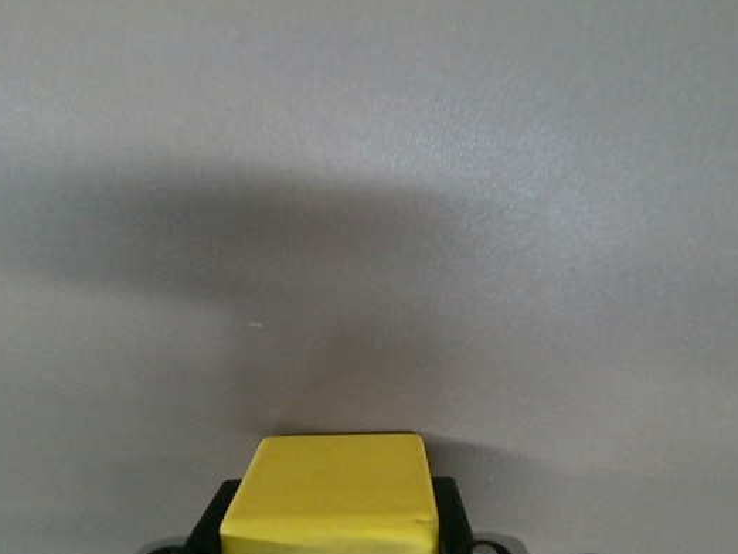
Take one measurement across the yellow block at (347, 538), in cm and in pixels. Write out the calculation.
Real size ≈ 4.7 cm
Edges: (221, 538), (436, 538)
Size in pixels = 436 - 221 = 215 px
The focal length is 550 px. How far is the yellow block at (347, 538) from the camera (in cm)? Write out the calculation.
Distance = focal length · real size / size in pixels = 550 · 4.7 / 215 = 12.0 cm
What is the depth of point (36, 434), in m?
0.16
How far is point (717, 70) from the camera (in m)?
0.14
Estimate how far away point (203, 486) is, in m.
0.16
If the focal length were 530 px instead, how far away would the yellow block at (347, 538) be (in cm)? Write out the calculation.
Distance = focal length · real size / size in pixels = 530 · 4.7 / 215 = 11.6 cm
